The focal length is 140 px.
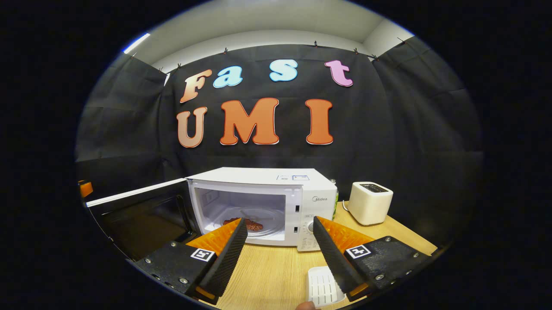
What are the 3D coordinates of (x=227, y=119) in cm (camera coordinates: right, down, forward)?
(-32.5, -28.7, 81.7)

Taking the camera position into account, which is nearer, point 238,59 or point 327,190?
point 327,190

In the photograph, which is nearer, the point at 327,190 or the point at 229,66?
the point at 327,190

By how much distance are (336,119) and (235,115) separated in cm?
65.1

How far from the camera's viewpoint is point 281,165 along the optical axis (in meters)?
0.830

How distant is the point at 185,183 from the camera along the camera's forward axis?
338 mm

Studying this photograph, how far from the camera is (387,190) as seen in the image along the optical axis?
42.0cm

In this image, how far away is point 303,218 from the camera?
1.006 feet

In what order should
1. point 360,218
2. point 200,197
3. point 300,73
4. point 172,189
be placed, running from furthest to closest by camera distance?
point 300,73
point 360,218
point 200,197
point 172,189

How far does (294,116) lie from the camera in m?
0.805

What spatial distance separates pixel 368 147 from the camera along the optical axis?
2.579 feet

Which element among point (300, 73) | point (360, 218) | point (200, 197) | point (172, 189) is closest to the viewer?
point (172, 189)

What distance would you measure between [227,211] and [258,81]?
908 millimetres

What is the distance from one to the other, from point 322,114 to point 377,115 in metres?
0.451

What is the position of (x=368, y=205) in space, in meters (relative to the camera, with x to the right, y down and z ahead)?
(0.354, 0.208, 0.419)

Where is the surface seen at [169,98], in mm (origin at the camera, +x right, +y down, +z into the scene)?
(-973, -610, 838)

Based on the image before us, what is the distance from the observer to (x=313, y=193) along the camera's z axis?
0.301 metres

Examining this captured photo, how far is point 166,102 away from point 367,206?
1.620 m

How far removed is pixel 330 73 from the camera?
30.41 inches

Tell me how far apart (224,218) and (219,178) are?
22.0 centimetres

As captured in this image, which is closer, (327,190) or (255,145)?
(327,190)

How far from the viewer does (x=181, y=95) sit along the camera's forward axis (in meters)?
0.835

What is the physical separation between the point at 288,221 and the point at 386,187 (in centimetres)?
89.1
